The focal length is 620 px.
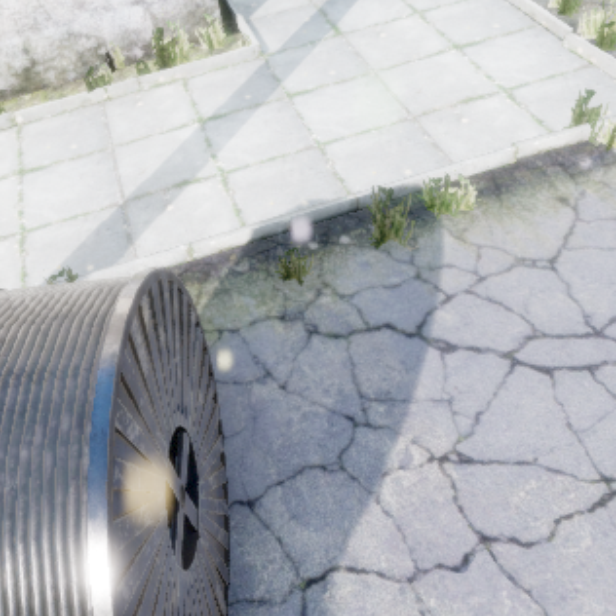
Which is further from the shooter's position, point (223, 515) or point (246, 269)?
point (246, 269)

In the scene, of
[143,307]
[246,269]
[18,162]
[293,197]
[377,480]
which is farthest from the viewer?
[18,162]

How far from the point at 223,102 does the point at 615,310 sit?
452 cm

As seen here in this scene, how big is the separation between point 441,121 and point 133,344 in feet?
16.0

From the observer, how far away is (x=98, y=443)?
1875 mm

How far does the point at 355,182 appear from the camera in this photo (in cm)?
580

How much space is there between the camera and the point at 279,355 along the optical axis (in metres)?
4.59

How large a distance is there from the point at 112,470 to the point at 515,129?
538cm

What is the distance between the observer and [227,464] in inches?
160

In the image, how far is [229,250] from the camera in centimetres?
536

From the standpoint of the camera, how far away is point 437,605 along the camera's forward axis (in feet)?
11.2

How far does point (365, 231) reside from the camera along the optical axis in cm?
536

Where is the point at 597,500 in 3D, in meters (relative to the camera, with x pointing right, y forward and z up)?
(1.64, 3.75, -1.11)

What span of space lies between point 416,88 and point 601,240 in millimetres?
2687

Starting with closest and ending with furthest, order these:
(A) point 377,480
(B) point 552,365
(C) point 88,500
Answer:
(C) point 88,500
(A) point 377,480
(B) point 552,365

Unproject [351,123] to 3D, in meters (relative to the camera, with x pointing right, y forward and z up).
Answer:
(0.42, 6.40, 1.88)

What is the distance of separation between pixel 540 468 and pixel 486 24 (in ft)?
18.3

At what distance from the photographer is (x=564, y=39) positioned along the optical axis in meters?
6.88

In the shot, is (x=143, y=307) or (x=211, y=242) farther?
(x=211, y=242)

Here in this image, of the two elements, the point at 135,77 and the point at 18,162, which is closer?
the point at 18,162

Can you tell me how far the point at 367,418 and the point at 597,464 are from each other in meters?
1.38

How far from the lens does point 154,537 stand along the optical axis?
2.29 m

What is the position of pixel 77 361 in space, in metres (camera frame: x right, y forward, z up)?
(-0.80, 2.08, -0.18)
